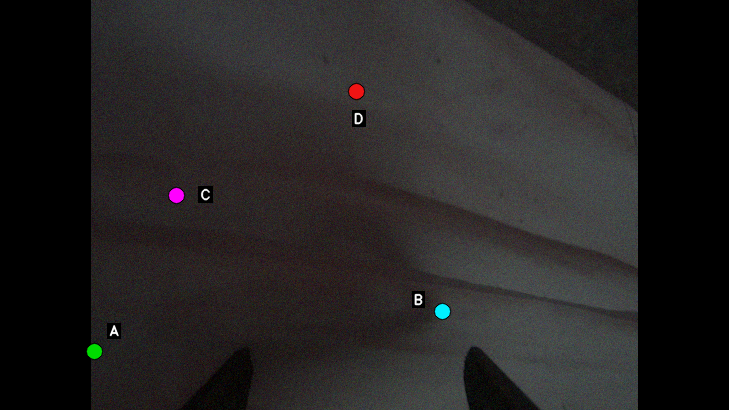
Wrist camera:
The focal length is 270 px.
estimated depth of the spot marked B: 12.3 cm.
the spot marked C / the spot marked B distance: 11.3 cm.
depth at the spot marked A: 7.8 cm.
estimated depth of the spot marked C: 8.8 cm.
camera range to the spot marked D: 10.7 cm.
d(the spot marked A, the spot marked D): 11.6 cm.
